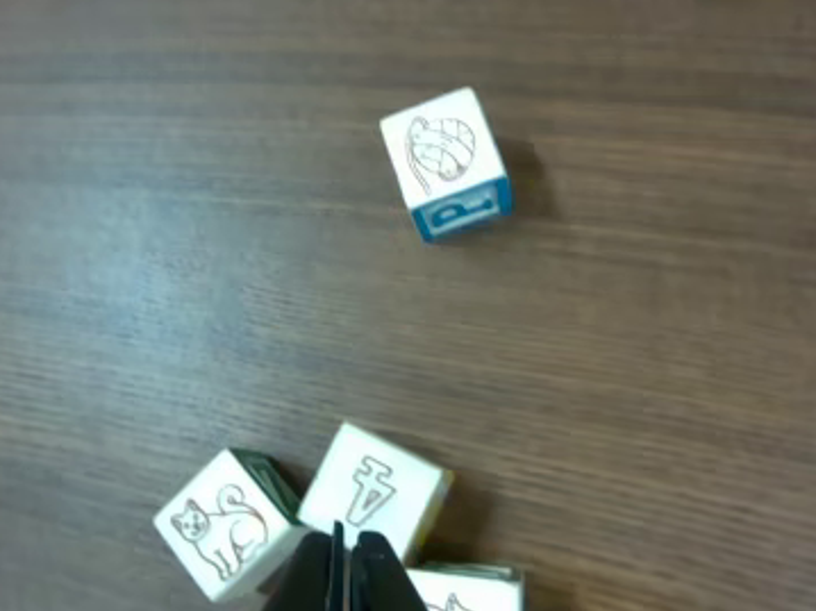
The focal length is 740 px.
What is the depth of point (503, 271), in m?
0.230
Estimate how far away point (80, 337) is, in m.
0.261
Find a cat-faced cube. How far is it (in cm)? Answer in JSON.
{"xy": [380, 489], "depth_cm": 19.3}
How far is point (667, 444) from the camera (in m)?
0.207
